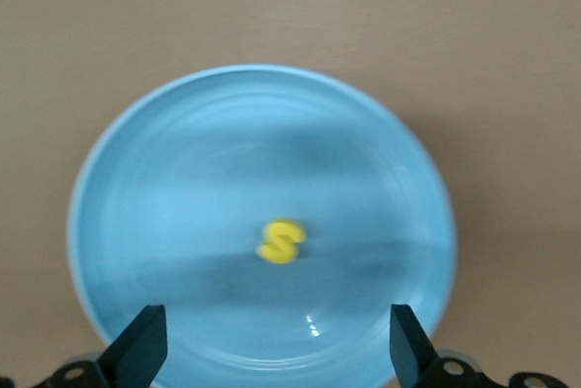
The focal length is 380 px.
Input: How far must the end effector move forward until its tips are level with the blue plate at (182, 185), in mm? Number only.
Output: 46
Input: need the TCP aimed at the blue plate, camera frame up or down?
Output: up
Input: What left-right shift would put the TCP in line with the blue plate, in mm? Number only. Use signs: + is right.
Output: -55
